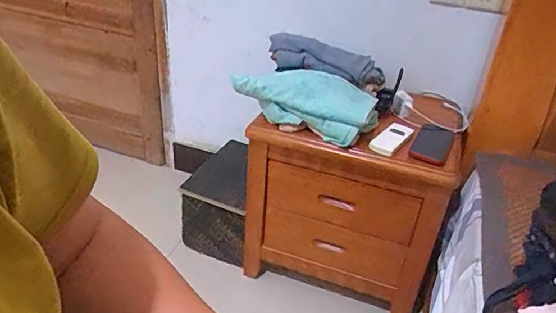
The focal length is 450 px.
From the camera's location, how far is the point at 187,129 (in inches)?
65.23

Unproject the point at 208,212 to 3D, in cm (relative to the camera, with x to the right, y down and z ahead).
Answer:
(-20.4, 16.4, 130.2)

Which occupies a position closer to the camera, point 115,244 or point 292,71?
point 115,244

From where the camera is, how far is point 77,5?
1582 mm

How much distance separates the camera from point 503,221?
830 mm

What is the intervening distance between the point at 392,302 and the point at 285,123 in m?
0.552

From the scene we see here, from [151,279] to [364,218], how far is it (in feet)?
2.567

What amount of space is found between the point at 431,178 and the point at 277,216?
42.9cm

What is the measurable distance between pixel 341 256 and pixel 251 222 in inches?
10.63

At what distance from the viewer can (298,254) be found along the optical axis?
122.3 cm

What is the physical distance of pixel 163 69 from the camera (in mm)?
1581

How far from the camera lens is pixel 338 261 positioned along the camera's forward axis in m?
1.173

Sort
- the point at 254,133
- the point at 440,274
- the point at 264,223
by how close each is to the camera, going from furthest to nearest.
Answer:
the point at 264,223, the point at 254,133, the point at 440,274

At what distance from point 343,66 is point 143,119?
2.966ft

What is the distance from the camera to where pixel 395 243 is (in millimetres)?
1077

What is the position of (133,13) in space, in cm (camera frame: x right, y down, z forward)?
(-48.8, -48.5, 150.9)

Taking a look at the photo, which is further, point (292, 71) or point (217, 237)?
point (217, 237)

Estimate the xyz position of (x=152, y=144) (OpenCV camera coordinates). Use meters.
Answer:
(-0.493, -0.046, 1.750)

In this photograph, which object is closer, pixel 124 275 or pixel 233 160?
pixel 124 275

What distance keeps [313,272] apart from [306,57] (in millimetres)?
578

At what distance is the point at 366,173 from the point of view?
3.308 ft

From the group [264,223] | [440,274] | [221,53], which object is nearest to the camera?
[440,274]

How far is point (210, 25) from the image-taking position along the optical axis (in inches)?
58.83
